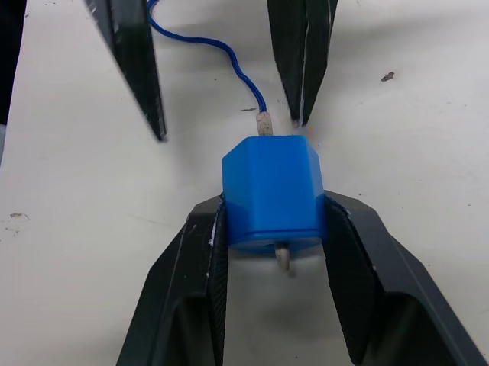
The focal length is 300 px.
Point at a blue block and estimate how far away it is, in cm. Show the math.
Position in the image: (272, 182)
Endpoints: (270, 136), (277, 242)
Size in the image = sqrt((277 - 270)^2 + (242 - 136)^2) = 106 px
Physical size: about 3.1 cm
Depth = focal length * physical size / size in the image = 300 * 3.1 / 106 = 8.8 cm
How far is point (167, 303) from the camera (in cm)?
5.7
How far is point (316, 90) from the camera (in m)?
0.094
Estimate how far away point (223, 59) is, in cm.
13.8
